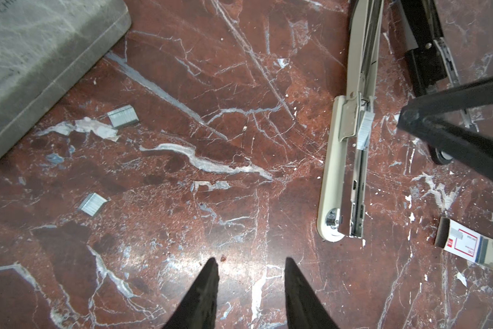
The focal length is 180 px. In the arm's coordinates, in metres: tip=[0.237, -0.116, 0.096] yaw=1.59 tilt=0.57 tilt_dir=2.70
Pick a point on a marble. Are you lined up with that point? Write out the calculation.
Marble: pixel (228, 73)
Going straight down, the gripper lands at: (223, 223)
Error right in the image ≈ 0.004 m
Error up in the image ≈ 0.138 m
Image right, in the arm's axes = (cos(yaw), sin(yaw)) = (cos(1.59), sin(1.59)) = (-0.019, 1.000)
Image up, in the arm's axes = (-sin(yaw), cos(yaw)) = (-1.000, -0.019)
Move = error right × image right + error up × image up = 0.004 × (-0.019, 1.000) + 0.138 × (-1.000, -0.019) = (-0.138, 0.001) m
Target = tip + move = (0.237, -0.116) + (-0.138, 0.001) = (0.099, -0.115) m
Distance to move = √((-0.138)² + 0.001²) = 0.138 m
Lined up (within 0.02 m)? 0.138 ≥ 0.02, so no
